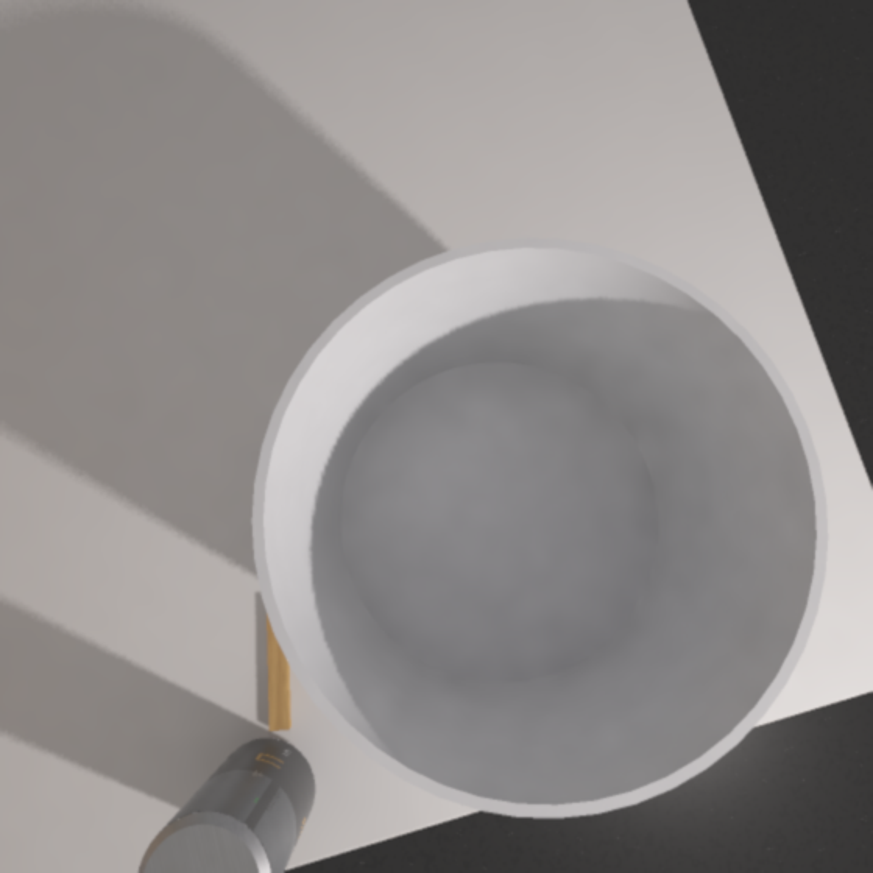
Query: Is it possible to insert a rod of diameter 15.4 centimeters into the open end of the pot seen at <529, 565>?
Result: yes
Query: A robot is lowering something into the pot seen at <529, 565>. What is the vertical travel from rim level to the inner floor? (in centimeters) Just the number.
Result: 18.4
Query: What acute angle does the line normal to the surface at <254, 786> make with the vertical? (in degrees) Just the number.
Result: 90
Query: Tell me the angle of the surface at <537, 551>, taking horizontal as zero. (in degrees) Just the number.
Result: 0
